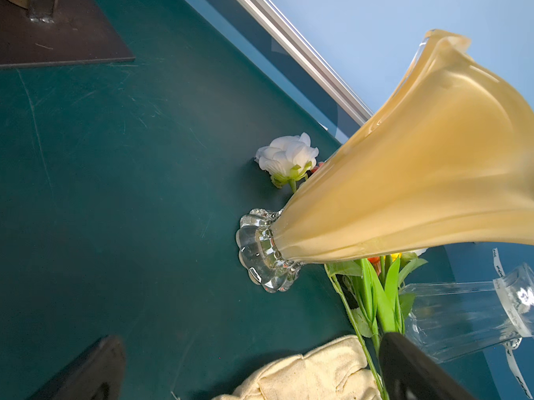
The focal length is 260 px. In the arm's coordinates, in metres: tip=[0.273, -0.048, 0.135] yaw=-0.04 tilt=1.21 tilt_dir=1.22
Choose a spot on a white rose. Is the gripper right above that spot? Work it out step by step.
White rose: at (286, 158)
Where the gripper would land: (134, 360)
Gap right in the picture ≈ 0.110 m
Gap up in the picture ≈ 0.191 m
Picture right, in the arm's axes = (cos(yaw), sin(yaw)) = (cos(-0.04), sin(-0.04)) = (0.999, -0.040)
Picture up, in the arm's axes = (-sin(yaw), cos(yaw)) = (0.040, 0.999)
Move = gap right × picture right + gap up × picture up = 0.110 × (0.999, -0.040) + 0.191 × (0.040, 0.999) = (0.118, 0.186) m
New position = tip + move = (0.273, -0.048) + (0.118, 0.186) = (0.391, 0.138) m
Distance to move = √(0.118² + 0.186²) = 0.220 m
Lined up (within 0.02 m)? 0.220 ≥ 0.02, so no
